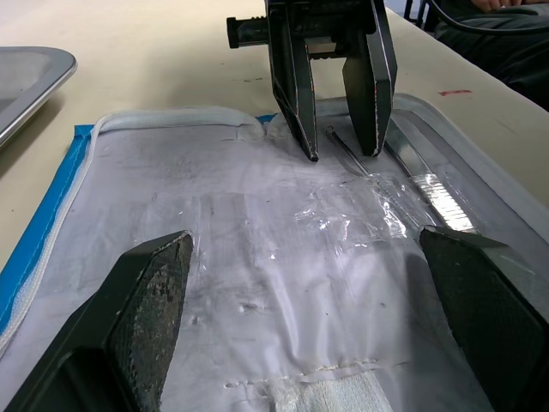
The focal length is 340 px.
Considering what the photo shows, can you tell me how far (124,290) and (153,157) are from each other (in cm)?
9.9

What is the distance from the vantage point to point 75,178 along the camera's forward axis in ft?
0.454

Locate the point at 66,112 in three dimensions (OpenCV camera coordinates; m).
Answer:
(-0.127, -0.057, 0.203)

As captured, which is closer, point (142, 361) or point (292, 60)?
point (142, 361)

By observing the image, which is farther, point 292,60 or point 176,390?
point 292,60

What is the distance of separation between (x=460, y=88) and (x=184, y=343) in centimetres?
20.9

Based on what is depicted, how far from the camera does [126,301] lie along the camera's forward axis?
6.1 centimetres

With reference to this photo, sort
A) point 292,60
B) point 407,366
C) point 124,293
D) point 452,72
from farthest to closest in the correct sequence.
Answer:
point 452,72 → point 292,60 → point 407,366 → point 124,293

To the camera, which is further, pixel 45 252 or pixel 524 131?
pixel 524 131

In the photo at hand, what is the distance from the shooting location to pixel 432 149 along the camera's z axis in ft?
0.488

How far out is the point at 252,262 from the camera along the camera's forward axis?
0.357 feet

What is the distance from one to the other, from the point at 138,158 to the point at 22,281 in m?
0.068

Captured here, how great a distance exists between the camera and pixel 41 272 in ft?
0.340

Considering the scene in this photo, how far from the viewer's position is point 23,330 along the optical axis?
0.092 m

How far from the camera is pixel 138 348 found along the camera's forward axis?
0.206 feet

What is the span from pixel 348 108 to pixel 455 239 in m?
0.091

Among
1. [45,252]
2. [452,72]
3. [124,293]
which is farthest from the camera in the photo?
[452,72]

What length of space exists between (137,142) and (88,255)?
0.067 metres

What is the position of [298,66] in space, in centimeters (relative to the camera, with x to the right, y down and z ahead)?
(1.0, -5.7, 13.7)

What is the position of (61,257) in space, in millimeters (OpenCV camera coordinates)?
(-70, 17, 110)

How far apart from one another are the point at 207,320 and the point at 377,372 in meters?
0.047

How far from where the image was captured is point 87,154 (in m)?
0.151

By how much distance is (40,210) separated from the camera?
12.3 cm
